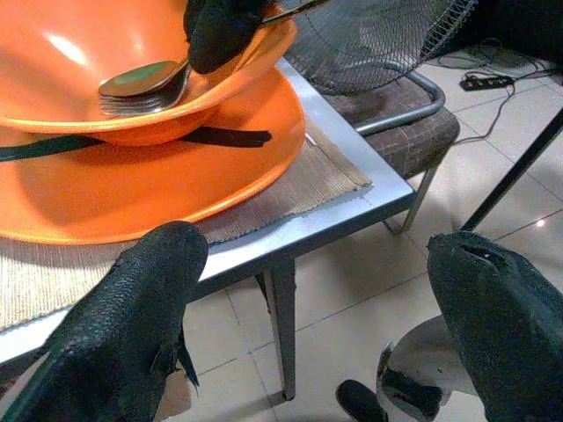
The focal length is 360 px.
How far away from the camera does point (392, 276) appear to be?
0.89 m

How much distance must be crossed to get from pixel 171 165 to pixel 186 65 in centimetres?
6.9

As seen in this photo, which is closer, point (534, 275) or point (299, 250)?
point (534, 275)

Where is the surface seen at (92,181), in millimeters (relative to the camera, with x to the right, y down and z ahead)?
(-110, -18, 203)

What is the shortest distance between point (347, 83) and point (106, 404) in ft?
2.32

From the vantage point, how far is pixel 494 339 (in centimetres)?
7.2

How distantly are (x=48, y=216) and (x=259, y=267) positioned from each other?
0.11m

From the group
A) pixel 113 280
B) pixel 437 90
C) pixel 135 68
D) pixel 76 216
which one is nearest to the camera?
pixel 113 280

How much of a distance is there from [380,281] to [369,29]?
57.2 centimetres

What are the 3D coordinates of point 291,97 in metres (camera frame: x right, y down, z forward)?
(0.003, -0.073, 0.228)

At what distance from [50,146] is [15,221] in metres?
0.06

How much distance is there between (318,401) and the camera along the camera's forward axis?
2.468ft

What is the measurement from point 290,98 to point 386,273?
2.446 feet

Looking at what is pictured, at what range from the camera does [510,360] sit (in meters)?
0.07

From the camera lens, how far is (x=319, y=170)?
216mm

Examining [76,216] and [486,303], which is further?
[76,216]

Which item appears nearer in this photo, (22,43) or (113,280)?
(113,280)

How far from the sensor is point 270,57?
0.17 m

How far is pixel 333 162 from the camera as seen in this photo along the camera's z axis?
219 mm

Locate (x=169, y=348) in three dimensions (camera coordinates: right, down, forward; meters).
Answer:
(-0.025, 0.029, 0.076)

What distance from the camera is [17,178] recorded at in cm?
19.7

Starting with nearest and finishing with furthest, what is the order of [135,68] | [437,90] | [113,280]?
[113,280], [135,68], [437,90]

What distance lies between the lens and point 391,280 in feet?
2.90
